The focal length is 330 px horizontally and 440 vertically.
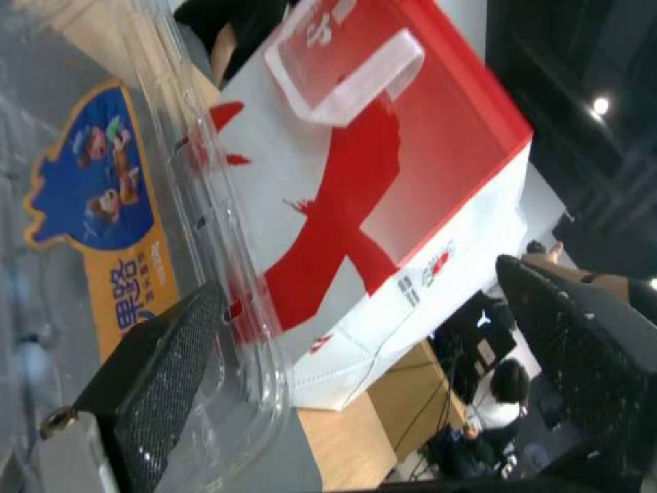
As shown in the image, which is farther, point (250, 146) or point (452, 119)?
point (250, 146)

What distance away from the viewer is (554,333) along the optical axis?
0.296 ft

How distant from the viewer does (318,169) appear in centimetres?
31.0

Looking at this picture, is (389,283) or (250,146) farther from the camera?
(250,146)

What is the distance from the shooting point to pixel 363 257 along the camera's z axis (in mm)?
278

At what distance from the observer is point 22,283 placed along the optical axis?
182 millimetres

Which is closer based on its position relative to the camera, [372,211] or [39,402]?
[39,402]

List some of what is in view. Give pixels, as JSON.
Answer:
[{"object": "lid", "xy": [103, 206]}]

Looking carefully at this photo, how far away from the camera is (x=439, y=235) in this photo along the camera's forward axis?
264 mm

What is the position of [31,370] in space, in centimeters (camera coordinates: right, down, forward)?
(-14.9, 4.5, 16.4)

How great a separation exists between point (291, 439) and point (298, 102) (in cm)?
23.4

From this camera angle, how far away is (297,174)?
12.64 inches

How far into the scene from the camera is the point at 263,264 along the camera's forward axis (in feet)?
1.06

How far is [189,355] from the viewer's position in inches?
3.65

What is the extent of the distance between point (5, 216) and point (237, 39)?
66.99 inches

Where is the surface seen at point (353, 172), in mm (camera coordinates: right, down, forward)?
(22, -51, 292)

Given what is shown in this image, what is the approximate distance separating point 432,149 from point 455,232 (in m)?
0.06

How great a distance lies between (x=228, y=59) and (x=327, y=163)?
1.64m
